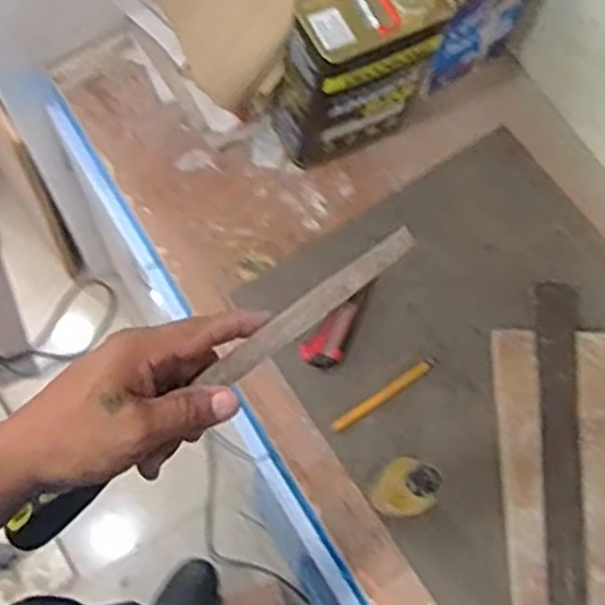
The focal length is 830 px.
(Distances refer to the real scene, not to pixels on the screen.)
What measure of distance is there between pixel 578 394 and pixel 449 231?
25.2 centimetres

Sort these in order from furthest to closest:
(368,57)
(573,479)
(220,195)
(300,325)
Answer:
(220,195) > (573,479) > (368,57) > (300,325)

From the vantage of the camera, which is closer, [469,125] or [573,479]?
[573,479]

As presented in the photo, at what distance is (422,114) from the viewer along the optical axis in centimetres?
114.2

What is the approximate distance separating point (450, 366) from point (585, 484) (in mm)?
205

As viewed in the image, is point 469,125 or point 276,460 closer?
point 276,460

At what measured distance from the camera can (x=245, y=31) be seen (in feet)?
3.184

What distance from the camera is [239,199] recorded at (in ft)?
3.536

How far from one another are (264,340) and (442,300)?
603 millimetres

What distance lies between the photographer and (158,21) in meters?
1.088

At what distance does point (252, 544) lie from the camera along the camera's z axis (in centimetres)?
177.3

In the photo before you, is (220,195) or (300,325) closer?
(300,325)

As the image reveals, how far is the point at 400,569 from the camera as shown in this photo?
37.52 inches

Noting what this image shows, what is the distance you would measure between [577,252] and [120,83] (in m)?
0.647

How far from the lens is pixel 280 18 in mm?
934

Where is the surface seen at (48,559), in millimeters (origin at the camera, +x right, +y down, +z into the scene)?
(-500, 504, 1614)

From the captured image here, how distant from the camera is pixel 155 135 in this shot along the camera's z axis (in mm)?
1099

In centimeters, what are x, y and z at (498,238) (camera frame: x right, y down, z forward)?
(24.3, -8.1, 104.1)

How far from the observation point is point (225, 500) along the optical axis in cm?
173.5

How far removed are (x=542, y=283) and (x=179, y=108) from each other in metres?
0.528

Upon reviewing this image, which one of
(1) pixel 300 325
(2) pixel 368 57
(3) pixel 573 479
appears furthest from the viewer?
(3) pixel 573 479

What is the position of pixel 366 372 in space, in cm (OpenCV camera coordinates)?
(7.7, 8.4, 102.1)

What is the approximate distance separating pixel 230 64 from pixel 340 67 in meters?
0.186
